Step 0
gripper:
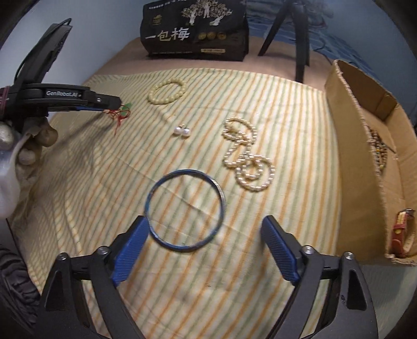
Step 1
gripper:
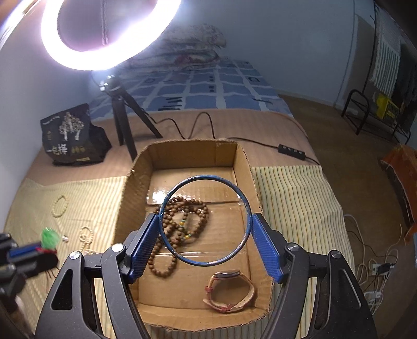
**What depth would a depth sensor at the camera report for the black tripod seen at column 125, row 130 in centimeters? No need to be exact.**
28 cm

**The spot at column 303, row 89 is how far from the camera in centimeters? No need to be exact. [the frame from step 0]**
18 cm

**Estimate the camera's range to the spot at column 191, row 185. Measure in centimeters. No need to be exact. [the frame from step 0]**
14 cm

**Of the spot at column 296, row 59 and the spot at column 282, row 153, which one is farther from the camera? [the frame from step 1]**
The spot at column 296, row 59

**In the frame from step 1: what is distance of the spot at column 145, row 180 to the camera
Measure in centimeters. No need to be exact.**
26 cm

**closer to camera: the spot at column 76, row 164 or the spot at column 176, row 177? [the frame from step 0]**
The spot at column 176, row 177

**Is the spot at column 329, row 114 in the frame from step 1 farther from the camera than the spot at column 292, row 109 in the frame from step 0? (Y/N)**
Y

